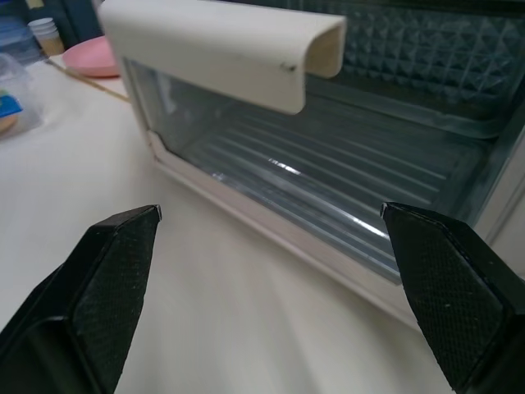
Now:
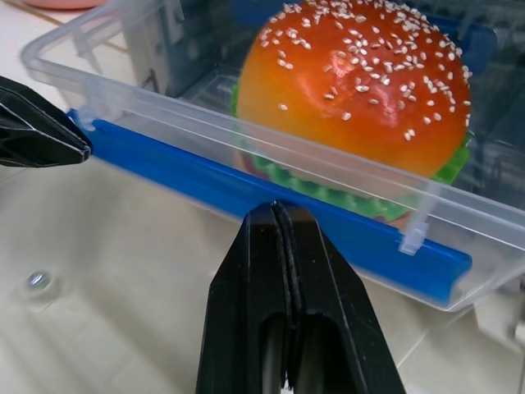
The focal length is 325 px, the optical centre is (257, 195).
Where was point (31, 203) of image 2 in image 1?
[66, 237]
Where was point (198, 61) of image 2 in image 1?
[197, 125]
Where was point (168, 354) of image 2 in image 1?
[147, 358]
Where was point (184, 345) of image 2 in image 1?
[160, 352]
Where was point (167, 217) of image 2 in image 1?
[164, 251]
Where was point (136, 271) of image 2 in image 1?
hidden
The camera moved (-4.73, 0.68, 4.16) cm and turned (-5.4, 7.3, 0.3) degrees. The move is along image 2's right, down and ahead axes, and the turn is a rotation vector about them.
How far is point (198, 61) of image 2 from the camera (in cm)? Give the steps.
Same point in image 1: (197, 125)
Lens distortion: small
Without the rotation = (197, 125) rotated by (5.4, -7.3, -0.3) degrees = (150, 90)
Parallax in x = 150 − 198 = -48 px
Pixels from centre = 150 − 257 = -107 px
Depth = (focal length × move right − pixels from centre × move ahead) / parallax = (325 × (-4.73) − (-107) × 4.16) / (-48) = (-1537.25 − (-445.12)) / (-48) = -1092.13 / (-48) = 22.8 cm
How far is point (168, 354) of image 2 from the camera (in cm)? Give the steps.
Same point in image 1: (147, 358)
Lens distortion: small
Without the rotation = (147, 358) rotated by (5.4, -7.3, -0.3) degrees = (105, 329)
Parallax in x = 105 − 168 = -63 px
Pixels from centre = 105 − 257 = -152 px
Depth = (focal length × move right − pixels from centre × move ahead) / parallax = (325 × (-4.73) − (-152) × 4.16) / (-63) = (-1537.25 − (-632.32)) / (-63) = -904.93 / (-63) = 14.4 cm
